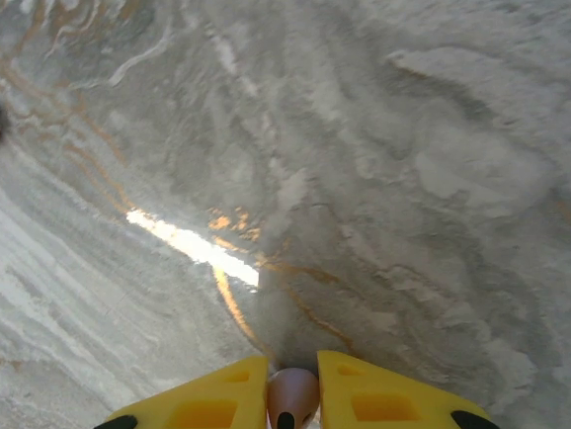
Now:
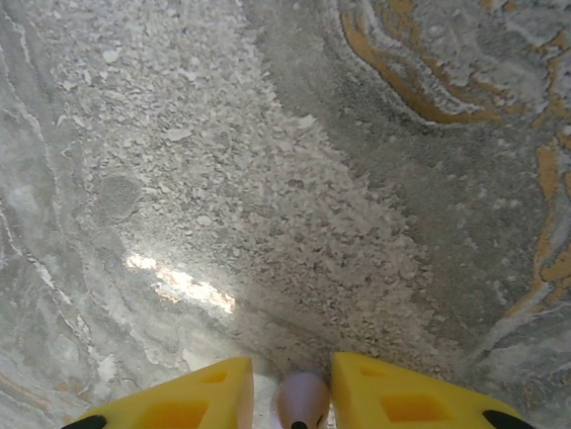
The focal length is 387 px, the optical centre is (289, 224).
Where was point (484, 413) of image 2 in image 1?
on the gripper
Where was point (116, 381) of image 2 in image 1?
[302, 208]
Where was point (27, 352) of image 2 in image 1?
[178, 174]
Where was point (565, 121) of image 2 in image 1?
out of view
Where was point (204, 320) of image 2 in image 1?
[463, 104]
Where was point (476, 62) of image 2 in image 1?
out of view
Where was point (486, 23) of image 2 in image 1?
out of view
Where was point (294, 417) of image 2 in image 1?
moved
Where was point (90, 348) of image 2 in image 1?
[273, 161]
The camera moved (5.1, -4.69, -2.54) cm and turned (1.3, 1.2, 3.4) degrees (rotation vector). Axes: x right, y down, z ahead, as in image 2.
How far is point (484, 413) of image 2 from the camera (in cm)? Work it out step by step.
Same point in image 1: it moves with the camera, so can't triangulate
Depth by eye ~ 6.2 cm
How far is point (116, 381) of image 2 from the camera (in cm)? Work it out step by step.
Same point in image 1: (302, 208)
Lens distortion: small
With the camera's turn undone = (302, 208) rotated by (-1.3, -1.2, -3.4) degrees = (293, 216)
Disparity in x = 293 - 116 = 177 px
Pixels from centre = 293 - 289 = 4 px
Depth = (focal length * move right - pixels from centre * move ahead) / disparity = (387 * 5.1 - 4 * (-2.54)) / 177 = (1973.7 - (-10.16)) / 177 = 1983.86 / 177 = 11.2 cm
